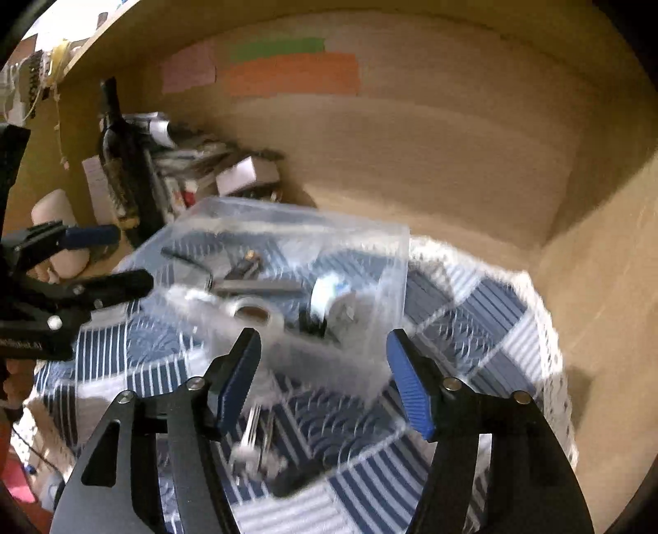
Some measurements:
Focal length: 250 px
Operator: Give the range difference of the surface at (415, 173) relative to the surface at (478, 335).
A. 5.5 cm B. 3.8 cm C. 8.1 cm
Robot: C
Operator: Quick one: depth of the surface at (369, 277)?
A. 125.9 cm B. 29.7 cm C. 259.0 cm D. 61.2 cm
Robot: B
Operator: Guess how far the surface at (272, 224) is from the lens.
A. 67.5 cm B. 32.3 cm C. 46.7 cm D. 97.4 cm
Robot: B
